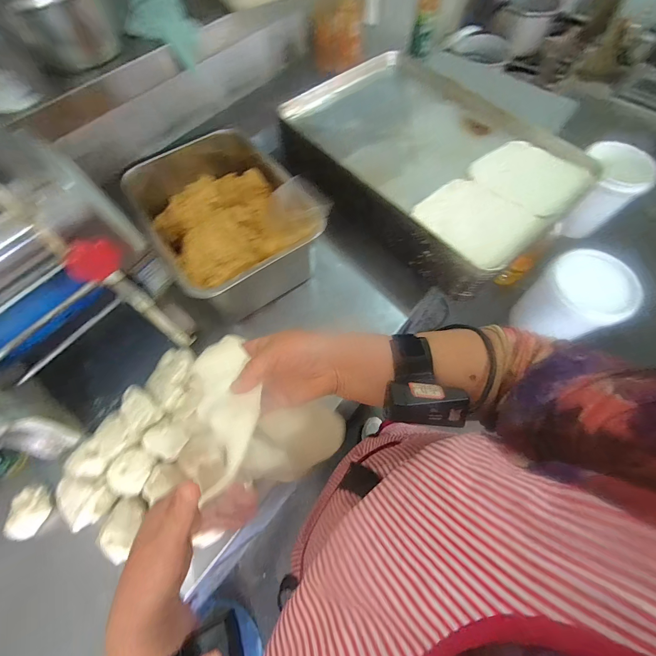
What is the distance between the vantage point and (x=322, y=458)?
14.93 inches

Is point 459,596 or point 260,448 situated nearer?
point 459,596

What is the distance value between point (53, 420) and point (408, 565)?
51.6cm

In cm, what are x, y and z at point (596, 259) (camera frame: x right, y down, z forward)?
(111.0, -28.5, 129.6)

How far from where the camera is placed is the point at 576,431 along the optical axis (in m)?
0.195

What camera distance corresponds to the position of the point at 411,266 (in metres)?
0.654

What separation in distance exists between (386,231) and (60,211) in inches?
20.44

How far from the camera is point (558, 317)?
1.217 metres

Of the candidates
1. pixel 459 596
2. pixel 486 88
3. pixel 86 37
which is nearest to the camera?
pixel 459 596

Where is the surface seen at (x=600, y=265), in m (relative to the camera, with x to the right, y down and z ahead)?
(1.113, -0.256, 1.284)

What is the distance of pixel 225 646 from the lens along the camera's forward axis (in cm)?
25.7

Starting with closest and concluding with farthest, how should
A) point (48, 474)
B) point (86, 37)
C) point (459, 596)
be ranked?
point (459, 596), point (86, 37), point (48, 474)

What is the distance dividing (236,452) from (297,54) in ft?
3.833

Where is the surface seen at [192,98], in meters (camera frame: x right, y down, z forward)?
(-0.382, -0.648, 0.888)

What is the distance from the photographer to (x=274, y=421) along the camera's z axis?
1.244 ft

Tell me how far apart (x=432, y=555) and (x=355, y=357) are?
0.166 metres

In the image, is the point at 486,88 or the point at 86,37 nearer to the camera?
the point at 86,37

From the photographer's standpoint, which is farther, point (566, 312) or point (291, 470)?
point (566, 312)

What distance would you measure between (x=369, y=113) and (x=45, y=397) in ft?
2.951

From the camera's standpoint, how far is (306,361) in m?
0.291

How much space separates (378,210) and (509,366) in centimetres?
43.6

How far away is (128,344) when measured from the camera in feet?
2.080

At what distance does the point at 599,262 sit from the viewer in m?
1.286
